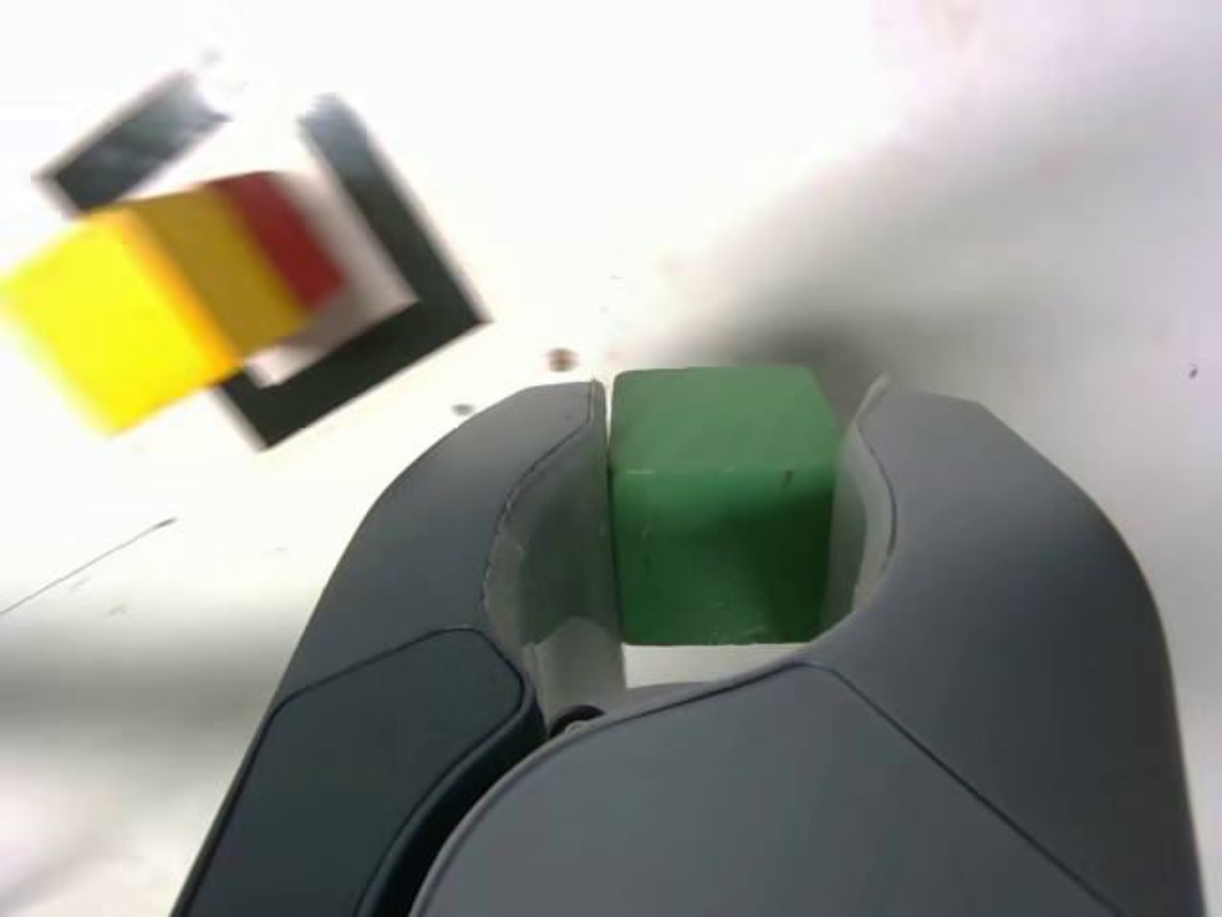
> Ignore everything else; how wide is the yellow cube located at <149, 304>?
5.4 cm
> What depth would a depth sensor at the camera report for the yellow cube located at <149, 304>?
16.0 cm
